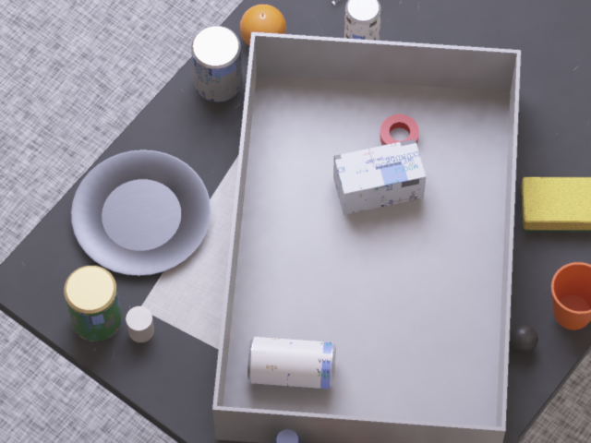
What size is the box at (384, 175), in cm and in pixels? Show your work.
Real span ≈ 13.2 cm
Edge pixels: (335, 186), (423, 167)
Span in pixels = √((423 − 335)² + (186 − 167)²) = 90 px
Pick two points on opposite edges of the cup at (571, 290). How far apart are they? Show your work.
Real span ≈ 9.8 cm
Edge pixels: (571, 263), (571, 329)
Span in pixels = 329 − 263 = 66 px
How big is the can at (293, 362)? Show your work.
Real span ≈ 12.1 cm
Edge pixels: (249, 359), (334, 365)
Span in pixels = √((334 − 249)² + (365 − 359)²) = 85 px
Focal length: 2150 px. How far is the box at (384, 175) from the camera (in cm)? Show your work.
Depth = focal length × real span / span in pixels = 2150 × 13.2 / 90 = 315.3 cm
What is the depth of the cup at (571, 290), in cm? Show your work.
Depth = focal length × real span / span in pixels = 2150 × 9.8 / 66 = 319.2 cm
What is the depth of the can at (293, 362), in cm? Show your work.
Depth = focal length × real span / span in pixels = 2150 × 12.1 / 85 = 306.1 cm
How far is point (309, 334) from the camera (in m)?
3.12
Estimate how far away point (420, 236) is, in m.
3.18
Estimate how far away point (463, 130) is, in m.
3.26
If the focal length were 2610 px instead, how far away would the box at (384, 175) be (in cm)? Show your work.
Depth = focal length × real span / span in pixels = 2610 × 13.2 / 90 = 382.8 cm
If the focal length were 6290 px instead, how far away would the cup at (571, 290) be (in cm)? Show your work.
Depth = focal length × real span / span in pixels = 6290 × 9.8 / 66 = 934.0 cm
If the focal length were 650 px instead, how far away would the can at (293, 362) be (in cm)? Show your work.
Depth = focal length × real span / span in pixels = 650 × 12.1 / 85 = 92.5 cm
